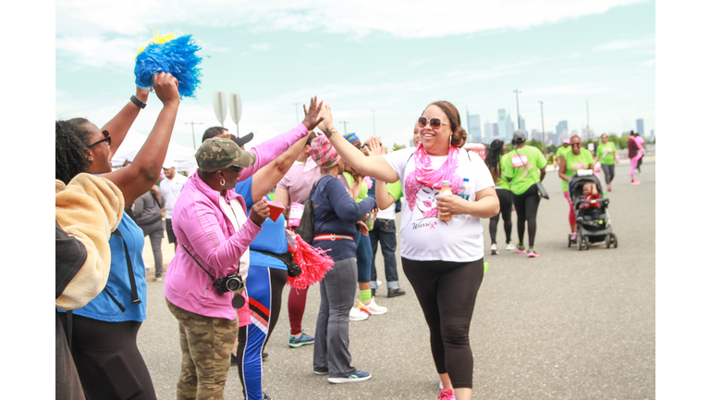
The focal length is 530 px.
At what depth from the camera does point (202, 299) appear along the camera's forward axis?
2.71 meters

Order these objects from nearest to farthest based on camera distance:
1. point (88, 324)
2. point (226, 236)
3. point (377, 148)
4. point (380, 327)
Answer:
point (88, 324) < point (226, 236) < point (377, 148) < point (380, 327)

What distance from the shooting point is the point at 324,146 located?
4215 mm

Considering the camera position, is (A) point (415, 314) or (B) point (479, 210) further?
(A) point (415, 314)

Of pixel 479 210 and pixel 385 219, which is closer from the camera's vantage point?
pixel 479 210

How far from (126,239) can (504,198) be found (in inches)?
305

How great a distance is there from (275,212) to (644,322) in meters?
4.16

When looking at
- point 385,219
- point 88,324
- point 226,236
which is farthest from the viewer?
point 385,219

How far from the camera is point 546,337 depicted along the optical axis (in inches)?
194

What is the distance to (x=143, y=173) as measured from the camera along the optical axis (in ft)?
6.53

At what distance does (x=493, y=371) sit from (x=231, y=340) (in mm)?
2329

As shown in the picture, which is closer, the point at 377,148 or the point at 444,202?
the point at 444,202

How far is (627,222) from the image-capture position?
38.5 feet

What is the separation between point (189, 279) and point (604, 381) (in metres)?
3.02

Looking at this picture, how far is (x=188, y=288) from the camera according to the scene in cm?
274

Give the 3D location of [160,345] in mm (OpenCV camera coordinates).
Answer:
(-2009, 1503, 5500)

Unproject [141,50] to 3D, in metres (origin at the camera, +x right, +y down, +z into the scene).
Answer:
(-0.98, -0.68, 2.44)

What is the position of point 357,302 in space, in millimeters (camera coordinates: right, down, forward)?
(28, 1243, 6480)

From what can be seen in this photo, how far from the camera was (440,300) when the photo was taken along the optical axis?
10.9 ft

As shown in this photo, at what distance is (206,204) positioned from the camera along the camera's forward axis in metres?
2.73

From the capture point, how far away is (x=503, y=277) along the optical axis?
7.64m

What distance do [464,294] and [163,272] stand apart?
7481mm

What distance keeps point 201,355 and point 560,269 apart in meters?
6.37
